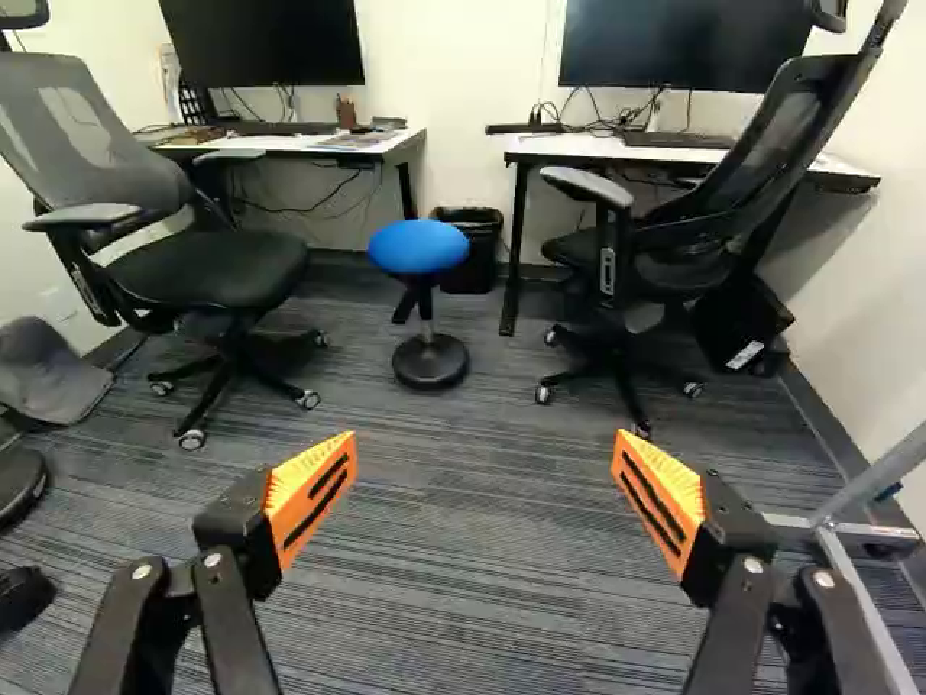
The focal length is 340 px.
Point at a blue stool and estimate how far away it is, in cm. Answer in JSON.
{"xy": [413, 249], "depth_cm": 101.8}
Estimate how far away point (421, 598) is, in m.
0.848
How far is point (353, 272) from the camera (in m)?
2.171
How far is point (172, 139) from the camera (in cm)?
137.3
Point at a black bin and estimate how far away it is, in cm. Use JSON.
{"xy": [473, 275], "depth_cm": 188.6}
